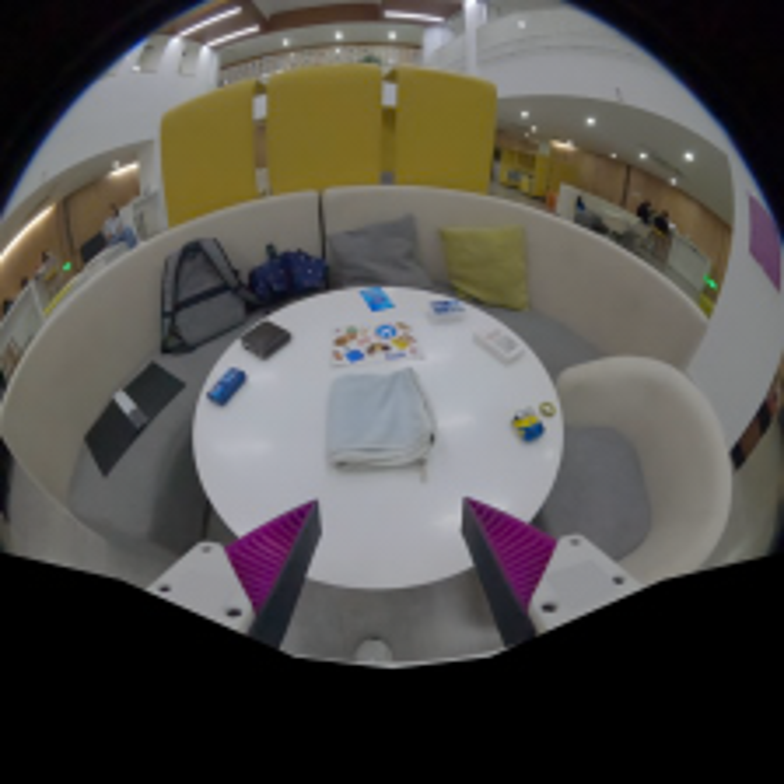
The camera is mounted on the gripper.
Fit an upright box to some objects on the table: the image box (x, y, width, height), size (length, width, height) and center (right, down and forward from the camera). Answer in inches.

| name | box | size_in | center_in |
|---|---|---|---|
| blue and yellow object | [511, 410, 35, 31] | [2.2, 2.1, 1.2] | [10.5, 2.8, 22.2] |
| folded light gray cloth | [326, 368, 108, 98] | [7.8, 7.5, 1.8] | [-1.0, 1.7, 22.4] |

